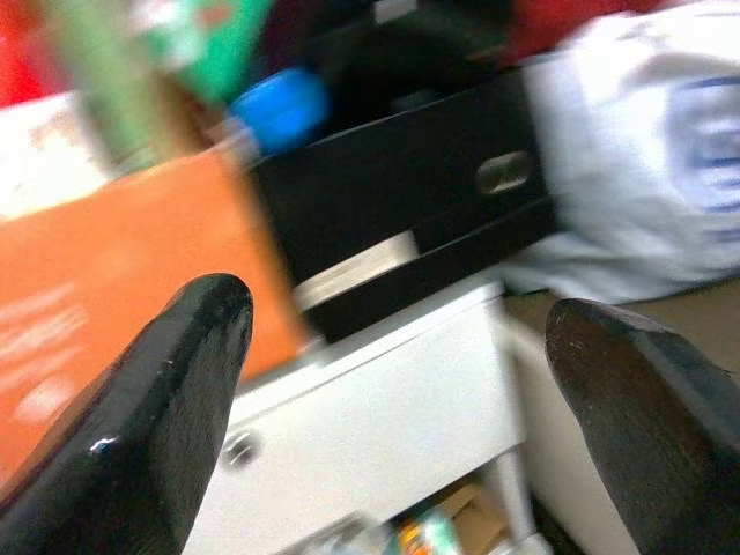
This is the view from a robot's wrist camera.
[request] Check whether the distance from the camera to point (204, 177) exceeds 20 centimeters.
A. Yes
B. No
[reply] A
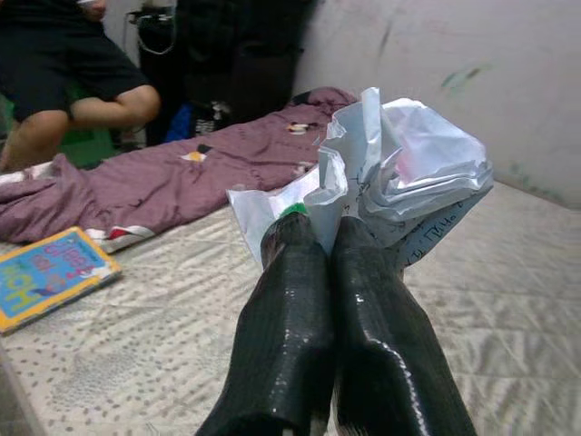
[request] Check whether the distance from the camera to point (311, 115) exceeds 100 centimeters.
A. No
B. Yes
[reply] B
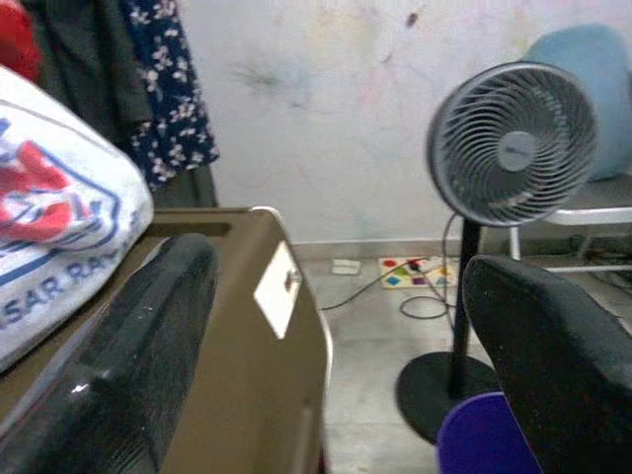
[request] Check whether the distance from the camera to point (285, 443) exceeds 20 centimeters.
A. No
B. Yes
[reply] B
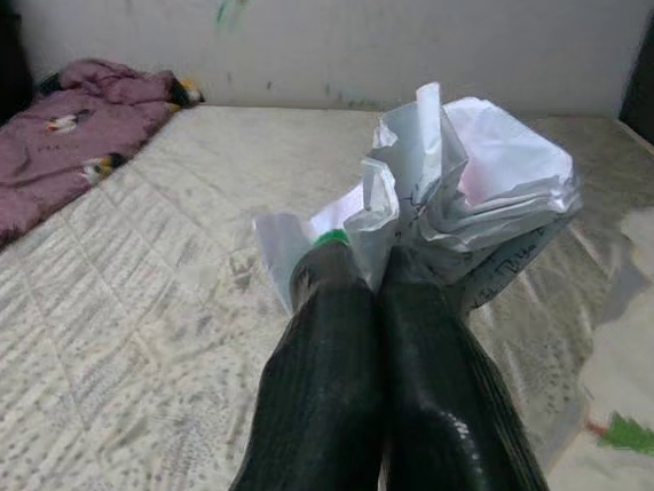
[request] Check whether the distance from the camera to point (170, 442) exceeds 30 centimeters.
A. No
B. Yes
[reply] B
